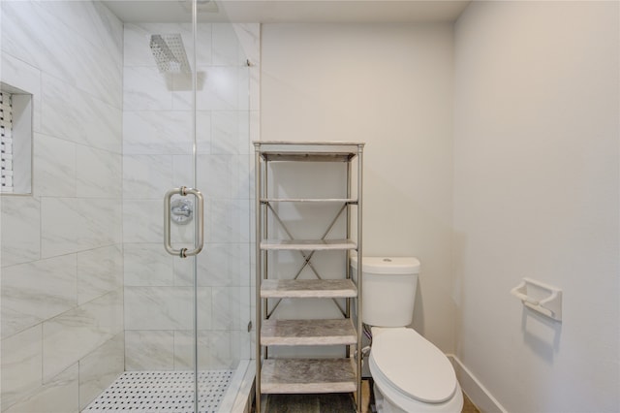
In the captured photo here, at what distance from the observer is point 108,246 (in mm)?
1441

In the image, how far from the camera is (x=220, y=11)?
1548 millimetres

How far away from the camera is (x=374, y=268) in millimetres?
1521

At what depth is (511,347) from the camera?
1.25 metres

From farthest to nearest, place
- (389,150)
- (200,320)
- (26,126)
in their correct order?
(389,150) → (200,320) → (26,126)

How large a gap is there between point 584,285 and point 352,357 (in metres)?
1.26

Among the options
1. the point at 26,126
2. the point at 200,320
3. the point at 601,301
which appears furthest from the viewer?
the point at 200,320

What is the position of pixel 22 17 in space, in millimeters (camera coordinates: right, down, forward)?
(-1139, -747, 1019)

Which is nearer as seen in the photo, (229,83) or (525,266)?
(525,266)

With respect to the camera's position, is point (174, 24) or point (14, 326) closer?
point (14, 326)

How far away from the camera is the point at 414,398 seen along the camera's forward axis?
102cm

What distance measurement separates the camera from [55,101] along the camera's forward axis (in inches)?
45.7

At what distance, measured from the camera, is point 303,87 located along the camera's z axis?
1.72 metres

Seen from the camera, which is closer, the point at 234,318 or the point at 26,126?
the point at 26,126

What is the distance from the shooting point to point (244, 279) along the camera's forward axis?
1.70 m

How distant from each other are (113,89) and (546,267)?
232 centimetres

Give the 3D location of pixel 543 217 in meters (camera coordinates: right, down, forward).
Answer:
(0.99, 0.05, 1.08)

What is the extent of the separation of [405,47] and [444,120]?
56cm

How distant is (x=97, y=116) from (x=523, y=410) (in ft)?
8.33

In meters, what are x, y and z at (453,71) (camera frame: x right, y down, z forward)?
(0.97, -0.91, 1.74)

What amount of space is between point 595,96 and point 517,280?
2.66 ft

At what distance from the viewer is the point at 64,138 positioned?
3.94 feet

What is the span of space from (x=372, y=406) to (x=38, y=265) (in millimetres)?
1808
